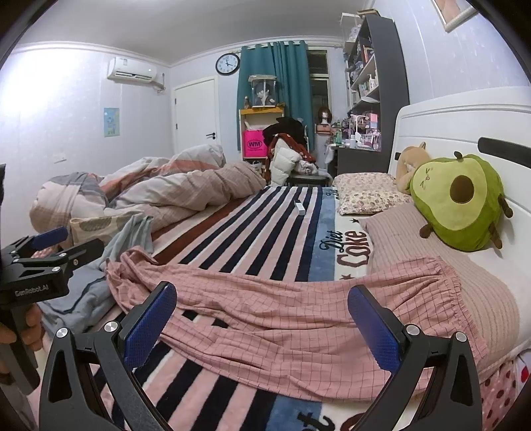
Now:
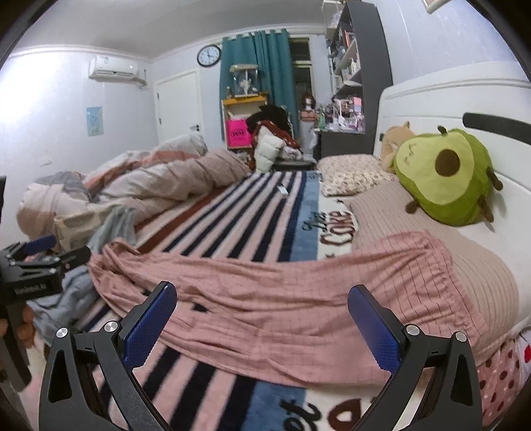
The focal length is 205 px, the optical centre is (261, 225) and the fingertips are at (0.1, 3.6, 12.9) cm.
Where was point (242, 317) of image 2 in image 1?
[264, 334]
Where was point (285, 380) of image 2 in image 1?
[303, 395]
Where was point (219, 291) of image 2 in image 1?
[240, 308]
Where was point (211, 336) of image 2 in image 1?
[233, 351]
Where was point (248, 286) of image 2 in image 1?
[269, 304]
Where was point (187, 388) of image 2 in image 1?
[207, 401]
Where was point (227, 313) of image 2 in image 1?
[249, 330]
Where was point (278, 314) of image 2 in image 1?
[298, 333]
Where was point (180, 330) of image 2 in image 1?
[201, 344]
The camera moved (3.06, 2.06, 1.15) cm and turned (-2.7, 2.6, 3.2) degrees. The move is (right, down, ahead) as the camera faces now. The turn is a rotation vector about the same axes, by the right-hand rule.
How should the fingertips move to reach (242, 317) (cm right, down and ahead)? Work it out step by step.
Match in image 1: (264, 334)
Lens distortion: too large to triangulate
Depth by eye ≈ 31.1 cm
Right of the camera ≈ -3.0 cm
Down from the camera ≈ 15.1 cm
Offset = (right, down, depth) - fingertips = (-3.0, 15.1, 31.1) - (0.1, 3.6, 12.9) = (-3.1, 11.5, 18.2) cm
Between the fingers? no
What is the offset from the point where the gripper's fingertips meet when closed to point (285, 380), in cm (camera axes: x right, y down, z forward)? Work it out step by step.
Match in image 1: (303, 395)
Lens distortion: too large to triangulate
Depth by eye ≈ 21.2 cm
Right of the camera ≈ 3.2 cm
Down from the camera ≈ 20.6 cm
Offset = (right, down, depth) - fingertips = (3.2, 20.6, 21.2) - (0.1, 3.6, 12.9) = (3.1, 17.0, 8.3) cm
Between the fingers? no
